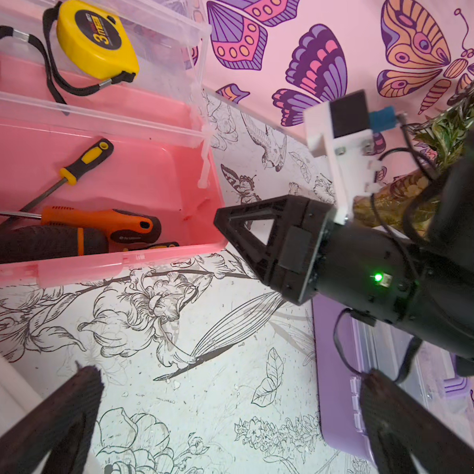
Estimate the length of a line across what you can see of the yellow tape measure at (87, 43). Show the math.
Real size ≈ 5.4 cm
Opposite edges: (65, 53), (123, 27)
Size in pixels = √((123 - 65)² + (53 - 27)²) = 64 px
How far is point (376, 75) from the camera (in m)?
0.461
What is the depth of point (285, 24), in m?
0.378
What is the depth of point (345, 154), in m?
0.192
